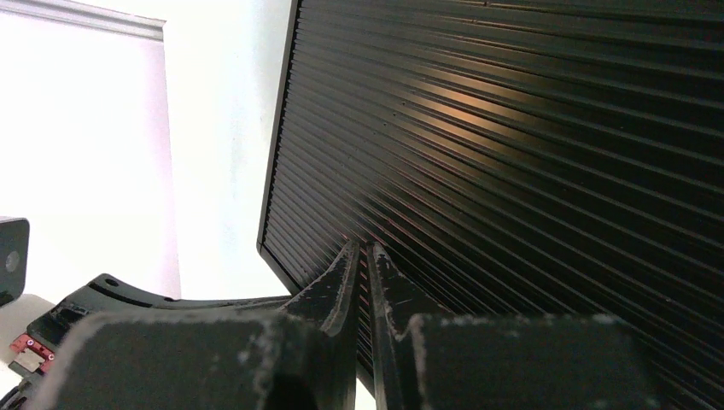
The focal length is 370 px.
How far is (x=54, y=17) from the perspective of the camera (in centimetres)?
58.8

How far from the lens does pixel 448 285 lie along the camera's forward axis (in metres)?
0.125

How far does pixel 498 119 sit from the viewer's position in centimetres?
10.5

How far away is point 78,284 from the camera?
63.7cm

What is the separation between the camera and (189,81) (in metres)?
0.541

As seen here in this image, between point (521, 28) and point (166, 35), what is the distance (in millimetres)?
695

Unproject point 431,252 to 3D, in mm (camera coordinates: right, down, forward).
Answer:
(23, 16, 128)

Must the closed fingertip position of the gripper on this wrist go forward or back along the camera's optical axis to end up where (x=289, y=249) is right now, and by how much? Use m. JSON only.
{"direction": "forward", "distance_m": 0.060}

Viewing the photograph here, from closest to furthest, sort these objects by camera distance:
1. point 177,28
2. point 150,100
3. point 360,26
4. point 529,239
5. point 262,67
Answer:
point 529,239, point 360,26, point 262,67, point 177,28, point 150,100

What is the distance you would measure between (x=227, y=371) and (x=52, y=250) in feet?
2.555

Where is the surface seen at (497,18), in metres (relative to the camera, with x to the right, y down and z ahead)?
(0.038, -0.054, 0.104)

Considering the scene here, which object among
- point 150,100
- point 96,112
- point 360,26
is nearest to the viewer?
point 360,26

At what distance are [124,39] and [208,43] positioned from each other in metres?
0.321

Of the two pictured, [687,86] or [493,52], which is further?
[493,52]

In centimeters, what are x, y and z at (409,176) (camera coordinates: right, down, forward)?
(1.6, -1.1, 13.4)

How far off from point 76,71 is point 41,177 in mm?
188

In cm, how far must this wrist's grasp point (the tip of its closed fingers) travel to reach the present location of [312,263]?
5.1

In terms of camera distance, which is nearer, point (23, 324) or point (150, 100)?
point (23, 324)

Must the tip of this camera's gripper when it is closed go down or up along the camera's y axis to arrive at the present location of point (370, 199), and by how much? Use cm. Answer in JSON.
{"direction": "up", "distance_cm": 2.0}

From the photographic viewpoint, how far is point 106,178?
65.5 centimetres

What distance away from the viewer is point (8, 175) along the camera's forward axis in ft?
1.880

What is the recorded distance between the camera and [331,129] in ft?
0.559

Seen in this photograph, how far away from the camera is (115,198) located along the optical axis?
2.183ft

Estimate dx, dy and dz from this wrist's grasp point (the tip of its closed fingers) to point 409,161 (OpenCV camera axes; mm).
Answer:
(17, -34, -16)

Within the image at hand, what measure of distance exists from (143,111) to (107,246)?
0.258 meters

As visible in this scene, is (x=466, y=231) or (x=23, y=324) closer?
(x=466, y=231)

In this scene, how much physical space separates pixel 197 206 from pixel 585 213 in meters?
0.554
